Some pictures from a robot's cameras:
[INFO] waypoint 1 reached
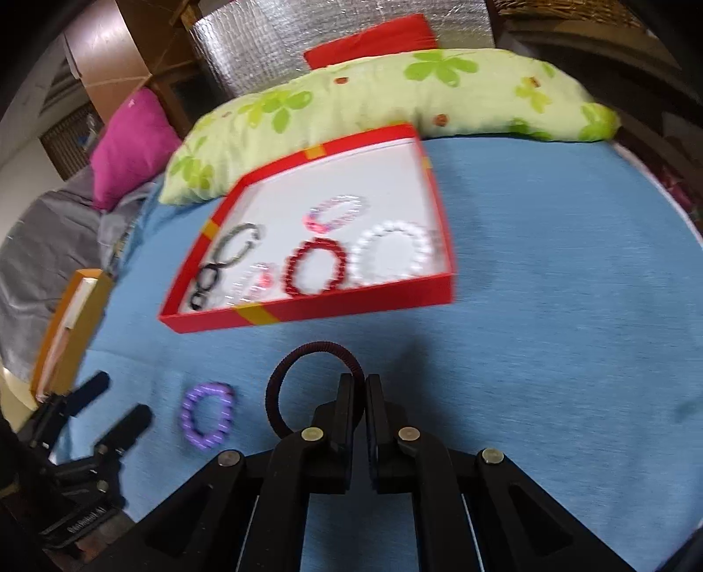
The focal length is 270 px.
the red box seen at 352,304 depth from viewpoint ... 17.3 cm
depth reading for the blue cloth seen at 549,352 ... 12.8 cm
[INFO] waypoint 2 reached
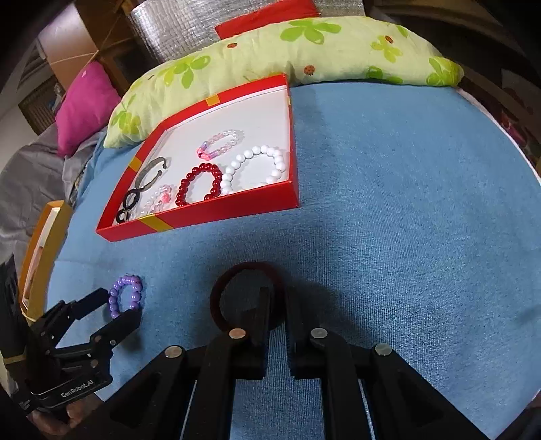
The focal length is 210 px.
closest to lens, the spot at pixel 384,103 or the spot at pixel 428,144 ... the spot at pixel 428,144
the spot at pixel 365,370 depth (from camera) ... 6.3 cm
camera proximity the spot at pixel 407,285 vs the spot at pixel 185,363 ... the spot at pixel 185,363
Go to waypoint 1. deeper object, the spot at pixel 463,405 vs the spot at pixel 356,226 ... the spot at pixel 356,226
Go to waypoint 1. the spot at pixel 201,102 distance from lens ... 67.6 cm
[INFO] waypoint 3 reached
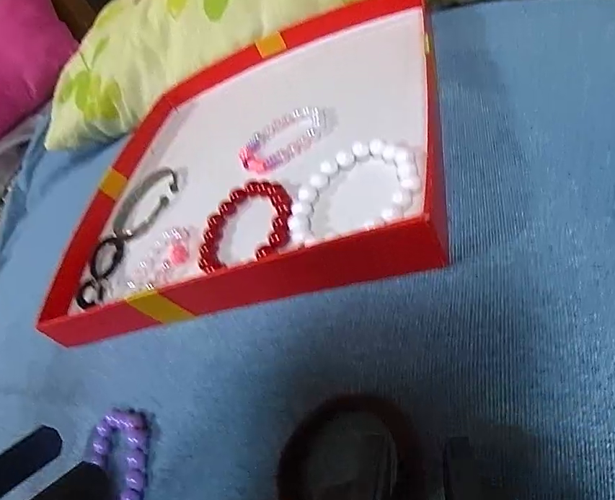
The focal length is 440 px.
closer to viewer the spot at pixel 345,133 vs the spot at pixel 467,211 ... the spot at pixel 467,211
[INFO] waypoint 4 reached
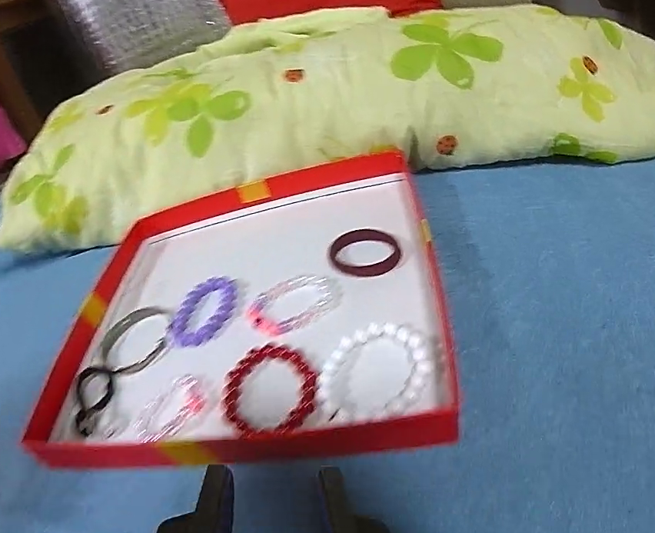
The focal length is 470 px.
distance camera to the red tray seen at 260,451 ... 22.0 cm
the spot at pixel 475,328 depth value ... 27.0 cm
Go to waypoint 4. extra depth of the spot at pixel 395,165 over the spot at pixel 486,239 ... 7.4 cm
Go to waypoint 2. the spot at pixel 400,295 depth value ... 10.9 cm
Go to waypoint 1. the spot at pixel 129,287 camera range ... 37.8 cm
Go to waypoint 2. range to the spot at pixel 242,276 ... 14.7 cm
